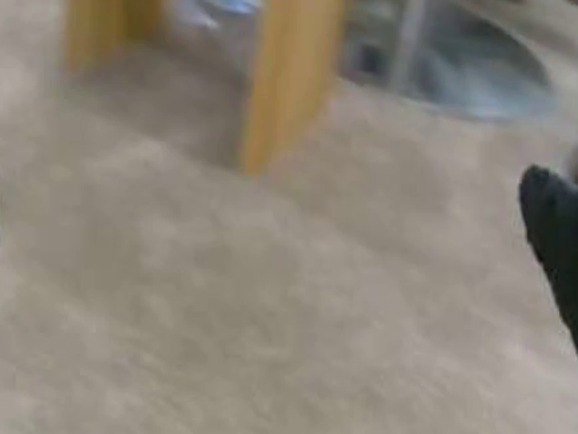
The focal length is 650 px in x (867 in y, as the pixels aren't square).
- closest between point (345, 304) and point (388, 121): Point (345, 304).
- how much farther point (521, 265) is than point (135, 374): 25.0 cm.
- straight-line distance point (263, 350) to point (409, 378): 13.4 cm.
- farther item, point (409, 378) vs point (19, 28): Point (19, 28).
